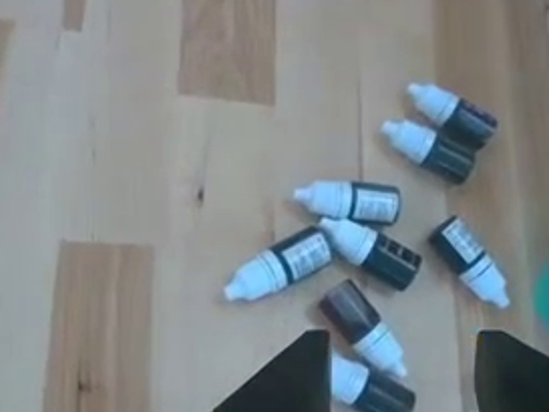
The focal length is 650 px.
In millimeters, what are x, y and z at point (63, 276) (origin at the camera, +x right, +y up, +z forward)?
(-84, -29, 272)

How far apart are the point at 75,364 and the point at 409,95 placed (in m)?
0.21

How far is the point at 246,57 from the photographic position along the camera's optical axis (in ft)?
1.07

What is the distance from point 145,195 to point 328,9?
141 mm

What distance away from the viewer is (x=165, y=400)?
263 mm

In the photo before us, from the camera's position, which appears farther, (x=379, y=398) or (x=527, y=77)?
(x=527, y=77)

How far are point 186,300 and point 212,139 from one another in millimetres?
76

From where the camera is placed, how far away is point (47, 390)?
25.6cm

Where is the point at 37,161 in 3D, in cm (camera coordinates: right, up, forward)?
(-9.9, 1.8, 28.6)

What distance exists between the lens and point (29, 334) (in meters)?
0.26

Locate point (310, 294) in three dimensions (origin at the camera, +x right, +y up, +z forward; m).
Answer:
(0.017, -0.040, 0.290)

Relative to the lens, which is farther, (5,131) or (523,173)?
(523,173)

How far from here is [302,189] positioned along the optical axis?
0.970 ft

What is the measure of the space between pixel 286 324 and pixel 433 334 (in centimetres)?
7.0

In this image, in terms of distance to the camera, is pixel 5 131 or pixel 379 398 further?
pixel 5 131

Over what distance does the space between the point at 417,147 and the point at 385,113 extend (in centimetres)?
3.0

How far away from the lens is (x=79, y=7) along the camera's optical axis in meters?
0.32

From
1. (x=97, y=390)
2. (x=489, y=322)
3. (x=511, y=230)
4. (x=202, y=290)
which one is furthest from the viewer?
(x=511, y=230)

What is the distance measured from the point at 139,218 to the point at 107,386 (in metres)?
0.07

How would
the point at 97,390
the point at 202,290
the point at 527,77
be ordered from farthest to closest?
the point at 527,77 > the point at 202,290 > the point at 97,390

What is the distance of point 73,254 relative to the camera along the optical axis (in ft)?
0.91

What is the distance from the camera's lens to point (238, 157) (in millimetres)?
306

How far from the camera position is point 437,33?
14.09 inches
